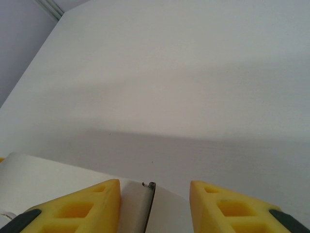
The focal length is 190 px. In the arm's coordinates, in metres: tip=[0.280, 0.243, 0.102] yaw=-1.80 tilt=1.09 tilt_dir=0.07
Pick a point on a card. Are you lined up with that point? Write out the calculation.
Card: pixel (43, 170)
Going straight down, the gripper lands at: (157, 188)
Gap right in the picture ≈ -0.082 m
Gap up in the picture ≈ 0.018 m
Picture right, in the arm's axes = (cos(yaw), sin(yaw)) = (cos(-1.80), sin(-1.80)) = (-0.227, -0.974)
Picture up, in the arm's axes = (-sin(yaw), cos(yaw)) = (0.974, -0.227)
Move = gap right * picture right + gap up * picture up = -0.082 * (-0.227, -0.974) + 0.018 * (0.974, -0.227) = (0.036, 0.076) m
Target = tip + move = (0.280, 0.243) + (0.036, 0.076) = (0.316, 0.319) m
Distance to move = sqrt(0.036^2 + 0.076^2) = 0.084 m
Lined up (within 0.02 m)? 0.084 >= 0.02, so no
